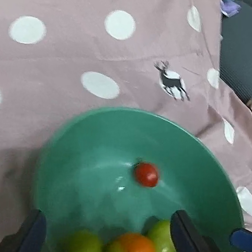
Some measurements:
Is the small red tomato located at (x=146, y=173)'s width under 72 mm?
[A] Yes
[B] No
=> A
Between the green bowl located at (x=218, y=173) and the small red tomato located at (x=146, y=173), what's the distance?
[A] 85 mm
[B] 123 mm
[C] 179 mm
[D] 261 mm
=> A
How far away does the small red tomato located at (x=146, y=173) sit from the point where this was shot?
[A] 422 mm
[B] 165 mm
[C] 103 mm
[D] 263 mm
=> D
